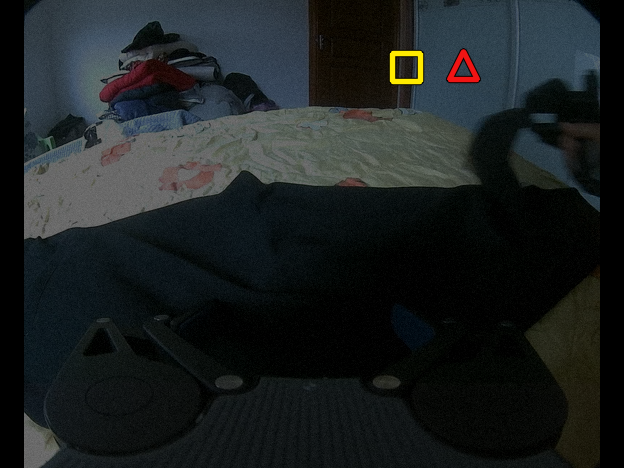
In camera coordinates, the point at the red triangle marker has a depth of 84.4 centimeters.
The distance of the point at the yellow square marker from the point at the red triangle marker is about 48.9 centimeters.
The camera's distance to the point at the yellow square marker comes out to 125.3 centimeters.
